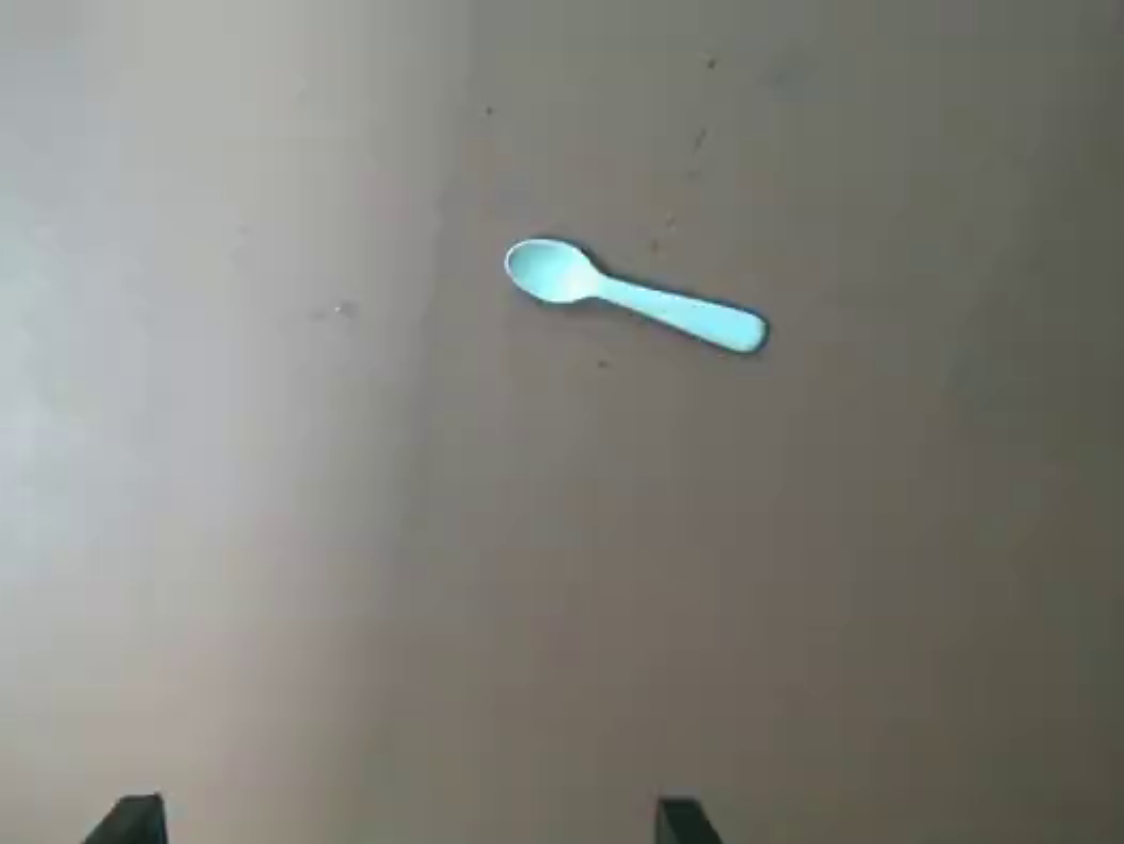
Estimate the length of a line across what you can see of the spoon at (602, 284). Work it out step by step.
True size ≈ 15.9 cm
Endpoints: (504, 259), (769, 327)
Size in pixels = √((769 − 504)² + (327 − 259)²) = 274 px
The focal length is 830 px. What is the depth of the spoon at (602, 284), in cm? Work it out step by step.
Distance = focal length × true size / size in pixels = 830 × 15.9 / 274 = 48.2 cm
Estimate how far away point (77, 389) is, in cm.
50.9
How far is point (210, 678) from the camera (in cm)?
57.4
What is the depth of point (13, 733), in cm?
59.4
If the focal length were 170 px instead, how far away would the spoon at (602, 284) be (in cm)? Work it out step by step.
Distance = focal length × true size / size in pixels = 170 × 15.9 / 274 = 9.9 cm
